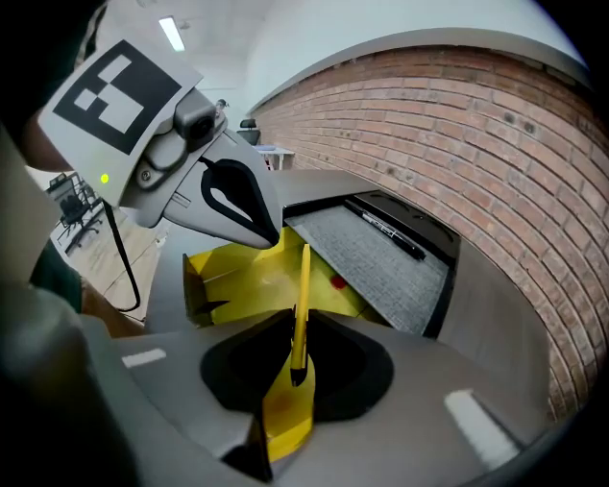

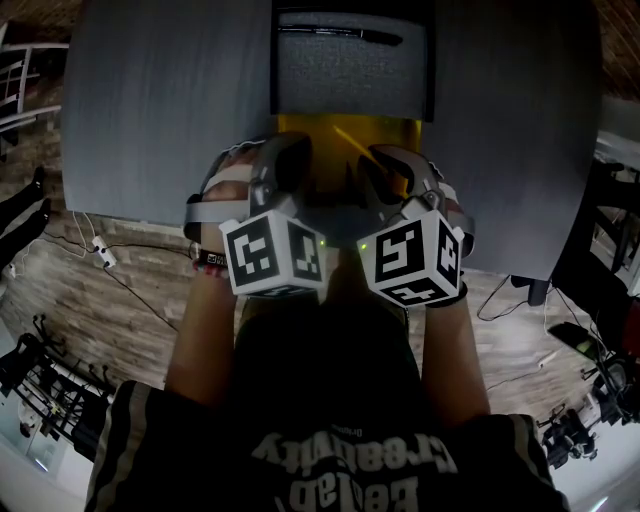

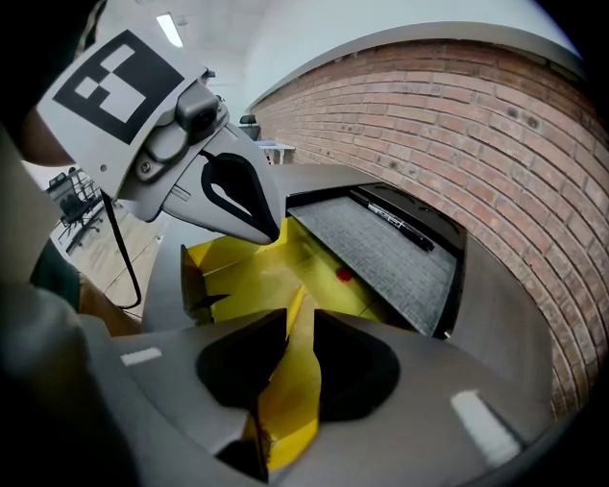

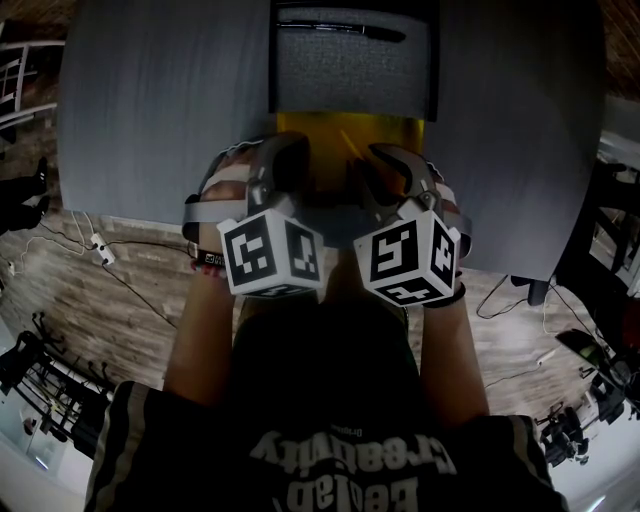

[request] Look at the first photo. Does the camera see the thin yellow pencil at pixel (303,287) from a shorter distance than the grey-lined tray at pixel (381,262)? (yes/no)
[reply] Yes
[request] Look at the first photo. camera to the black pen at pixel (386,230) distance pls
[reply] 7.3 inches
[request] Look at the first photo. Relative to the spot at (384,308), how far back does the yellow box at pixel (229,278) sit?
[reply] 2.9 inches
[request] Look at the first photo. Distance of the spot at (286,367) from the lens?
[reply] 5.0 inches
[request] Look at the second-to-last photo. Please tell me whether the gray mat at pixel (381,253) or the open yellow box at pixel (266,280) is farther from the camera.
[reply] The open yellow box
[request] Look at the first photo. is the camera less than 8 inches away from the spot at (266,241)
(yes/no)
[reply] Yes
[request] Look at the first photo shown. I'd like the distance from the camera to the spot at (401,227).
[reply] 7.8 inches
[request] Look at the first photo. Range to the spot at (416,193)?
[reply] 19.4 inches
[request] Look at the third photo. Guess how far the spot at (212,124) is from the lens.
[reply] 2.9 inches
